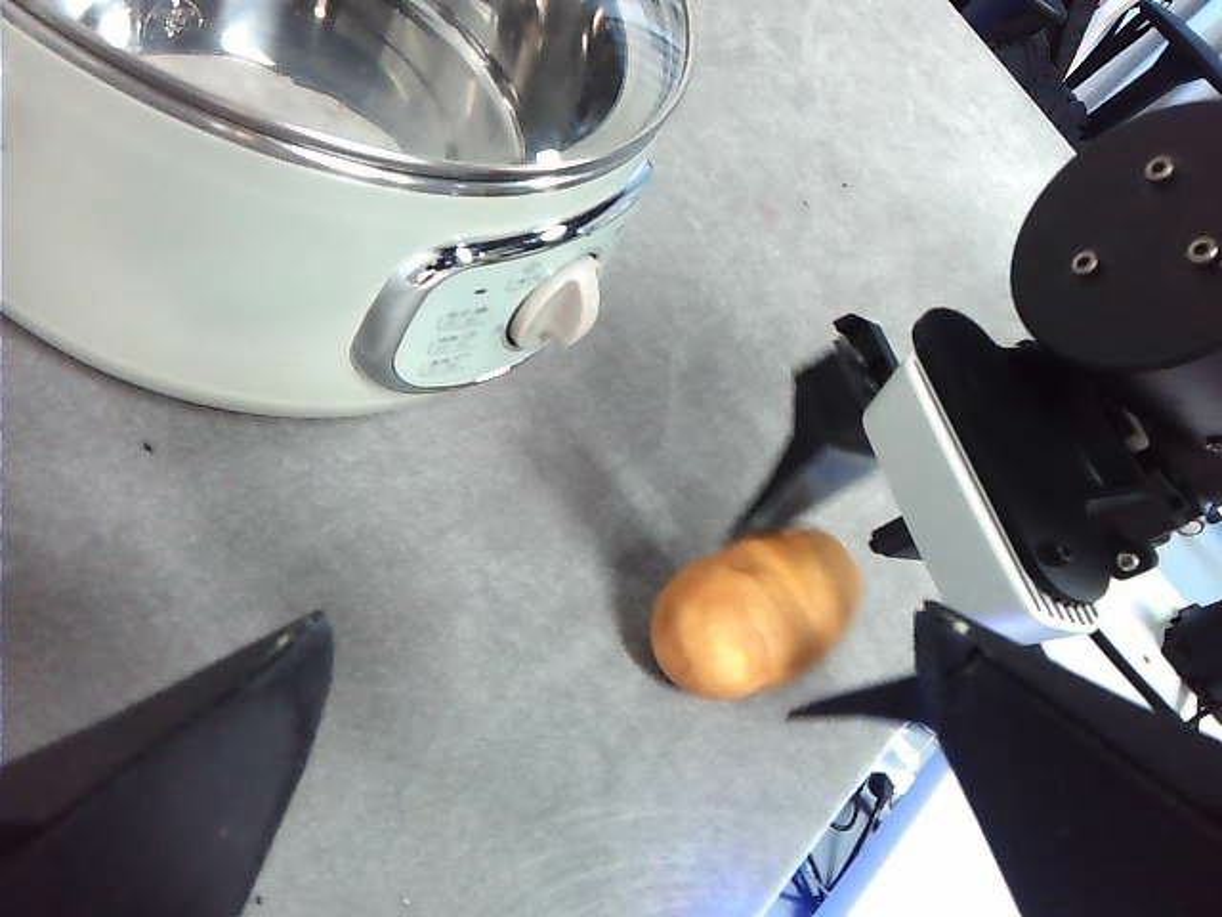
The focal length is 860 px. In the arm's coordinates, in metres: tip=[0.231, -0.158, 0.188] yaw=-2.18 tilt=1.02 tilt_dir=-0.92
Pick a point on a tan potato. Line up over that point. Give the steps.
Tan potato: at (760, 606)
Going straight down, the gripper lands at: (366, 842)
Offset right in the picture ≈ 0.125 m
Offset up in the picture ≈ 0.085 m
Picture right, in the arm's axes = (cos(yaw), sin(yaw)) = (cos(-2.18), sin(-2.18)) = (-0.572, -0.820)
Picture up, in the arm's axes = (-sin(yaw), cos(yaw)) = (0.820, -0.572)
Move = offset right × picture right + offset up × picture up = 0.125 × (-0.572, -0.820) + 0.085 × (0.820, -0.572) = (-0.002, -0.151) m
Target = tip + move = (0.231, -0.158) + (-0.002, -0.151) = (0.229, -0.309) m
Distance to move = √((-0.002)² + (-0.151)²) = 0.151 m
Lined up to begin with (within 0.02 m)? 0.151 ≥ 0.02, so no
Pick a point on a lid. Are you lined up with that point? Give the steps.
Lid: at (472, 90)
Going straight down, the gripper lands at: (366, 842)
Offset right in the picture ≈ -0.015 m (as if seen from straight overhead; perspective puts the point's pixel right of the landing spot)
Offset up in the picture ≈ 0.297 m
Picture right, in the arm's axes = (cos(yaw), sin(yaw)) = (cos(-2.18), sin(-2.18)) = (-0.572, -0.820)
Picture up, in the arm's axes = (-sin(yaw), cos(yaw)) = (0.820, -0.572)
Move = offset right × picture right + offset up × picture up = -0.015 × (-0.572, -0.820) + 0.297 × (0.820, -0.572) = (0.252, -0.158) m
Target = tip + move = (0.231, -0.158) + (0.252, -0.158) = (0.483, -0.316) m
Distance to move = √(0.252² + (-0.158)²) = 0.297 m
Lined up (within 0.02 m)? 0.297 ≥ 0.02, so no
